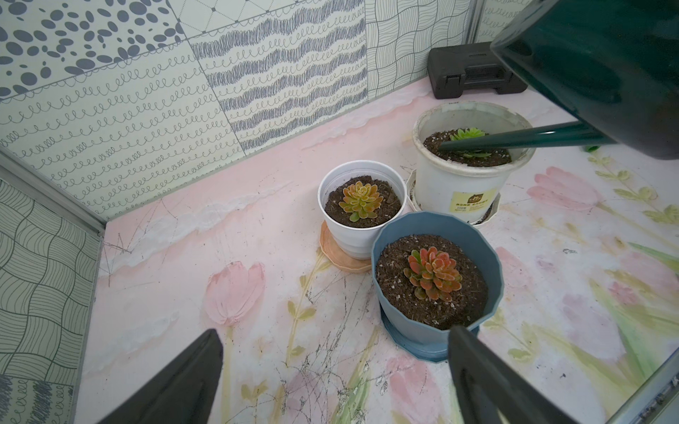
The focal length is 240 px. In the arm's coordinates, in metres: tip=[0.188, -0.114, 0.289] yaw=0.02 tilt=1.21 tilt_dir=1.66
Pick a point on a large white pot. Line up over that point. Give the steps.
Large white pot: pixel (456, 189)
Where the gripper would land: (372, 405)
Gap right in the image ≈ 0.154 m
Gap up in the image ≈ 0.231 m
Image right, in the arm's axes = (cos(yaw), sin(yaw)) = (cos(0.02), sin(0.02)) = (1.000, 0.020)
Image up, in the arm's axes = (-sin(yaw), cos(yaw)) = (-0.020, 1.000)
Move = gap right · image right + gap up · image up = 0.154 · (1.000, 0.020) + 0.231 · (-0.020, 1.000) = (0.149, 0.234) m
Target = tip + move = (0.188, -0.114) + (0.149, 0.234) = (0.337, 0.120) m
Distance to move = √(0.149² + 0.234²) = 0.277 m
Lined up before the move (within 0.02 m)? 0.277 ≥ 0.02, so no
